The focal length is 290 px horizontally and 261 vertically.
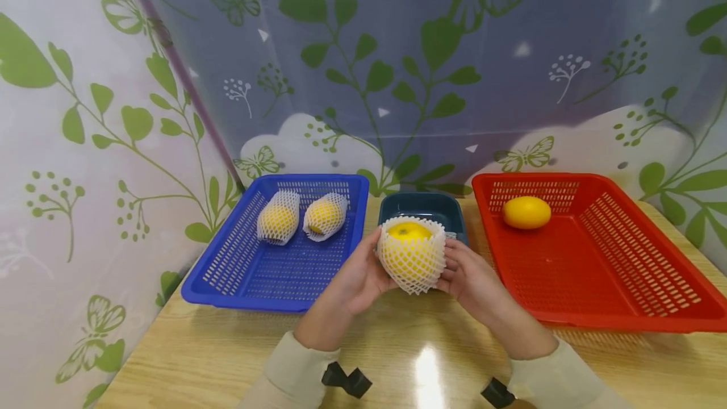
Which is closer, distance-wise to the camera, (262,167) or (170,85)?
(170,85)

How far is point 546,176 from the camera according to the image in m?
0.605

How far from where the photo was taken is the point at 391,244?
0.335 meters

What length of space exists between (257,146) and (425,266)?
51.8 centimetres

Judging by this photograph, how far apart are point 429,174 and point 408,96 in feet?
0.681

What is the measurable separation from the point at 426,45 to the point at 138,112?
504 mm

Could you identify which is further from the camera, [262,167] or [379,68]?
[262,167]

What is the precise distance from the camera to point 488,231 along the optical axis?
483 millimetres

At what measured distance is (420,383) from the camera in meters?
0.403

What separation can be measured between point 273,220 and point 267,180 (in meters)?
0.135

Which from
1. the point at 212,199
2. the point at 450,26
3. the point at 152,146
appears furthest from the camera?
the point at 212,199

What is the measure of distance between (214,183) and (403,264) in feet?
1.732

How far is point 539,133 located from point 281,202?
552 millimetres

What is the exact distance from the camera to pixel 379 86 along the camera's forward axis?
0.540 m

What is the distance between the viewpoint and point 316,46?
505 millimetres

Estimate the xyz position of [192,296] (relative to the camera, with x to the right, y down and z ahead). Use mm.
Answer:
(-259, 155, 433)

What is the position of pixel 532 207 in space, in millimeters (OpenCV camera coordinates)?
(336, 6, 568)

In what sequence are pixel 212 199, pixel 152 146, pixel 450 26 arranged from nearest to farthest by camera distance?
1. pixel 450 26
2. pixel 152 146
3. pixel 212 199

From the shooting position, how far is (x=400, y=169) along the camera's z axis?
67.2 cm

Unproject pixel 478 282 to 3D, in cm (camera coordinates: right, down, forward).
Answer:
(13.6, 10.2, 33.7)

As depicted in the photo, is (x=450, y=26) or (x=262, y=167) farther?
(x=262, y=167)

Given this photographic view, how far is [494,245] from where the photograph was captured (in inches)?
18.28

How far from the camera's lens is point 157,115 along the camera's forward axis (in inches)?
20.35
